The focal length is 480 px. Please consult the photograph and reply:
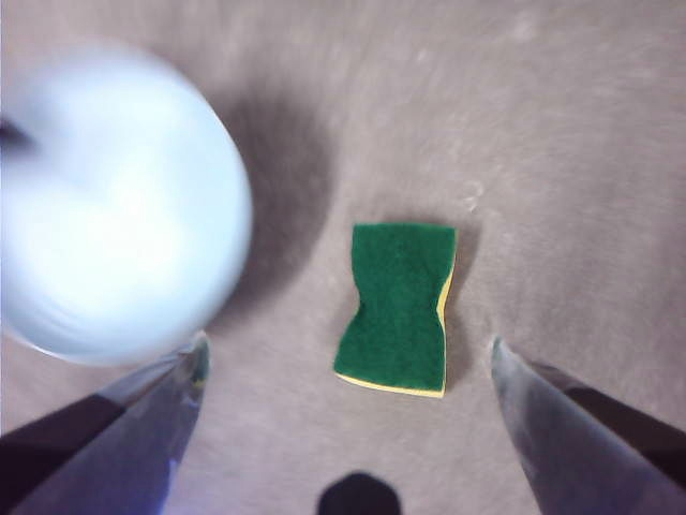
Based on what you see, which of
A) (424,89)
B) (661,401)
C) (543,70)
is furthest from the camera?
(424,89)

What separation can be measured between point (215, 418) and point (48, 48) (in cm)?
45.0

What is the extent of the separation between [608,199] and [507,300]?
8.9 cm

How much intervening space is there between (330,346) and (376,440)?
68mm

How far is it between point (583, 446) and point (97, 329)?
0.362 metres

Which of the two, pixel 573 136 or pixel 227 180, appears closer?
pixel 573 136

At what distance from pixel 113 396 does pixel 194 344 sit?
29mm

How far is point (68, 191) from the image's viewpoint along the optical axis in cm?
38.4

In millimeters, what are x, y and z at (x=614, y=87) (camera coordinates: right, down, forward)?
(174, -112, 322)

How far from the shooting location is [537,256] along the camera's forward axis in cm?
30.6

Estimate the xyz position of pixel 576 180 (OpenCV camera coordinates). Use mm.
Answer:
(144, -48, 312)

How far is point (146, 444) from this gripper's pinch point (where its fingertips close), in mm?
56

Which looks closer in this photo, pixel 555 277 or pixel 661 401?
pixel 661 401

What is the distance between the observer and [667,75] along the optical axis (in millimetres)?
313

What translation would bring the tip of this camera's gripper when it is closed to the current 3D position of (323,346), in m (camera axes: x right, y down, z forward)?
(-0.019, 0.036, 0.199)

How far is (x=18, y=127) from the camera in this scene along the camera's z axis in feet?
1.178

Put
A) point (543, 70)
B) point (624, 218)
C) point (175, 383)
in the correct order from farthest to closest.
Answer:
point (543, 70) → point (624, 218) → point (175, 383)

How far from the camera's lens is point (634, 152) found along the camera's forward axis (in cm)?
30.6

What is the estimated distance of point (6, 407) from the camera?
397mm

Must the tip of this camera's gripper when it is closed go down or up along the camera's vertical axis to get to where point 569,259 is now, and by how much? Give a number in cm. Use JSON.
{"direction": "up", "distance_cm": 2.4}

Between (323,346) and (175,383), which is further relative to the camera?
(323,346)

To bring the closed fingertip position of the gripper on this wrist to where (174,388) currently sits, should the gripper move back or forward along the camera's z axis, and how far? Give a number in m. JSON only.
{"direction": "back", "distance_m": 0.027}

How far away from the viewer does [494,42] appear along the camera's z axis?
1.181 feet

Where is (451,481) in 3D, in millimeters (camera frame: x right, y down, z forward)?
(59, 132, 286)

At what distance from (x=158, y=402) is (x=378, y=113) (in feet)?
1.022

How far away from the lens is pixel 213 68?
0.438 metres

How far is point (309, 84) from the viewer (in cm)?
40.1
